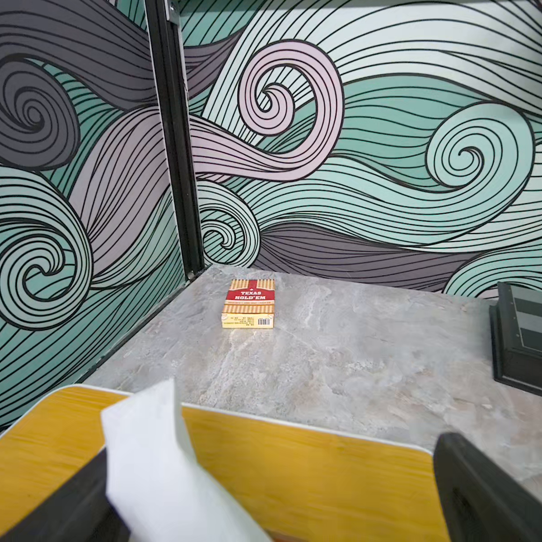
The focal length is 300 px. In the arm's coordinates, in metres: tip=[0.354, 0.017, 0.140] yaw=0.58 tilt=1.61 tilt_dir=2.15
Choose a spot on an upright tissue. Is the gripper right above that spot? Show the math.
Upright tissue: at (150, 460)
Spot straight below the gripper: (288, 537)
Offset right in the image ≈ -0.032 m
Offset up in the image ≈ -0.020 m (measured in the arm's xy plane; from this camera angle, the point appears above the landing spot)
Image right, in the arm's axes = (cos(yaw), sin(yaw)) = (cos(0.58), sin(0.58)) = (0.836, 0.548)
Image up, in the arm's axes = (-sin(yaw), cos(yaw)) = (-0.548, 0.836)
Move = offset right × image right + offset up × image up = -0.032 × (0.836, 0.548) + (-0.020) × (-0.548, 0.836) = (-0.016, -0.034) m
Goal = tip + move = (0.354, 0.017) + (-0.016, -0.034) = (0.338, -0.017) m
Distance to move = √((-0.016)² + (-0.034)²) = 0.038 m
Lined up (within 0.02 m)? 0.038 ≥ 0.02, so no
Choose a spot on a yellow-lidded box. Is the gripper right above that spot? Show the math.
Yellow-lidded box: at (1, 469)
Spot straight below the gripper: (288, 537)
Offset right in the image ≈ -0.122 m
Offset up in the image ≈ 0.019 m
Image right, in the arm's axes = (cos(yaw), sin(yaw)) = (cos(0.58), sin(0.58)) = (0.836, 0.548)
Image up, in the arm's axes = (-sin(yaw), cos(yaw)) = (-0.548, 0.836)
Move = offset right × image right + offset up × image up = -0.122 × (0.836, 0.548) + 0.019 × (-0.548, 0.836) = (-0.112, -0.051) m
Goal = tip + move = (0.354, 0.017) + (-0.112, -0.051) = (0.242, -0.034) m
Distance to move = √((-0.112)² + (-0.051)²) = 0.123 m
Lined up (within 0.02 m)? 0.123 ≥ 0.02, so no
